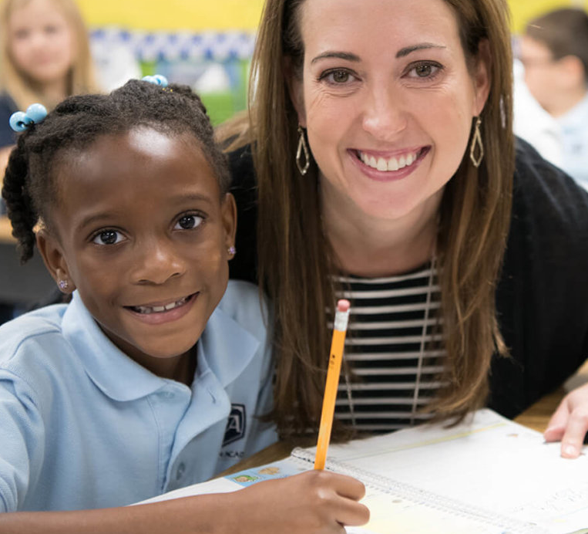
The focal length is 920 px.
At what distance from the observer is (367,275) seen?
1.38m

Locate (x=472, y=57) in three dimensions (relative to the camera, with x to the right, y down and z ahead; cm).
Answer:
(24, -29, 126)

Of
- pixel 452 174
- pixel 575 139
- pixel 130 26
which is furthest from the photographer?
pixel 130 26

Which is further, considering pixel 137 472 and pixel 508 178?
pixel 508 178

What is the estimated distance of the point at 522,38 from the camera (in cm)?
417

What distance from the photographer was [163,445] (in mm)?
1102

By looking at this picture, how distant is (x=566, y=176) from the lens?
4.79 feet

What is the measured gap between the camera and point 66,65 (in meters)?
4.00

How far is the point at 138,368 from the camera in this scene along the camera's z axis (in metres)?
1.10

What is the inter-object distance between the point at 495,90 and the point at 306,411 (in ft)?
1.70

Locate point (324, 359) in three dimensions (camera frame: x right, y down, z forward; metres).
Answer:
(0.04, 0.13, 1.29)

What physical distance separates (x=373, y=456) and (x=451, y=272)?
34 cm

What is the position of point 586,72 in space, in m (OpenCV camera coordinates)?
(1.25, -0.83, 3.93)

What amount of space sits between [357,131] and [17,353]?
1.66ft

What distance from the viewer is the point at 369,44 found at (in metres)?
1.13

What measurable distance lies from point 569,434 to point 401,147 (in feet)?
1.39

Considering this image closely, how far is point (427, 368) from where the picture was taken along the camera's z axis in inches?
53.4

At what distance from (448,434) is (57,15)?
330 centimetres

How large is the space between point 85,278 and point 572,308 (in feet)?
2.46

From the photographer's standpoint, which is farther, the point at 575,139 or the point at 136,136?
the point at 575,139

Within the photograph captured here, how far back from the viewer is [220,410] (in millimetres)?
1149

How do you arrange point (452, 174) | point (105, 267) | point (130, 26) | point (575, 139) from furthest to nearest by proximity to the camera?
point (130, 26) > point (575, 139) > point (452, 174) > point (105, 267)

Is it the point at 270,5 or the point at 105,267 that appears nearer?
the point at 105,267
